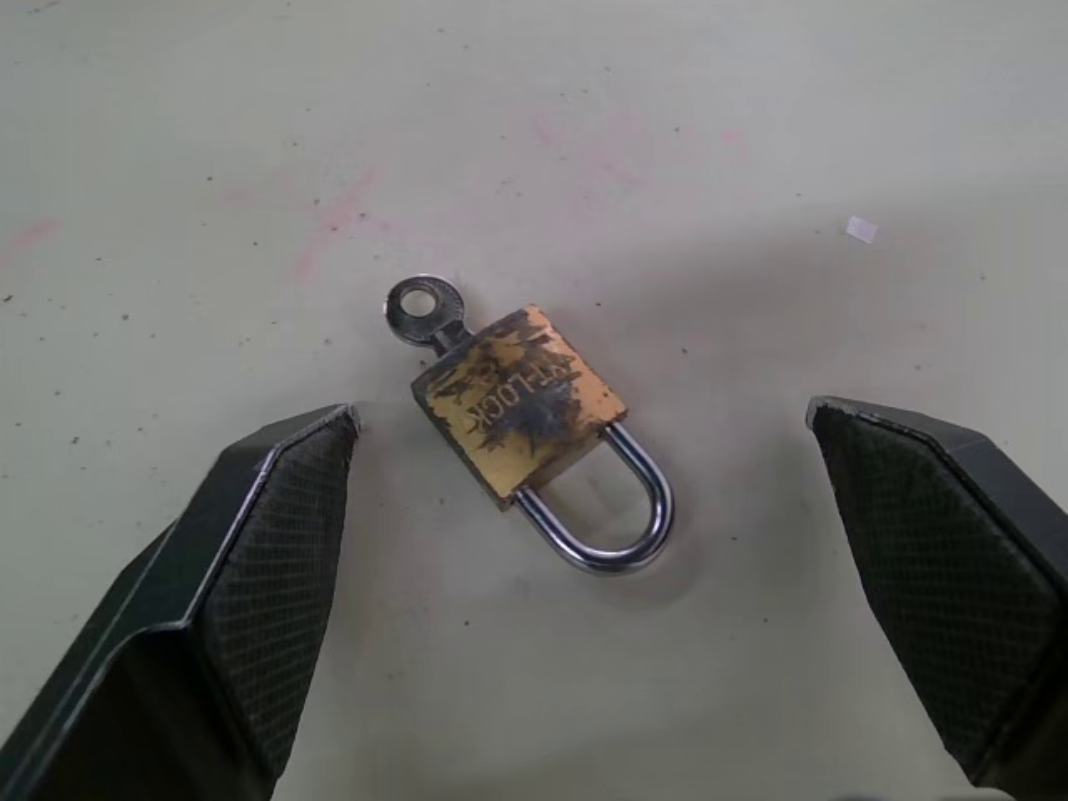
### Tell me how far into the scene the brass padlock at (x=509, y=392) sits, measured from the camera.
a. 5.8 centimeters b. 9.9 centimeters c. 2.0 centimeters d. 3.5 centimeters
b

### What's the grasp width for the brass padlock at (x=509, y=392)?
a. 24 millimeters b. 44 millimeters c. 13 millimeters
a

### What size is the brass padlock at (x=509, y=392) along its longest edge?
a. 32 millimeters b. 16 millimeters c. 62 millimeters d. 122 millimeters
c

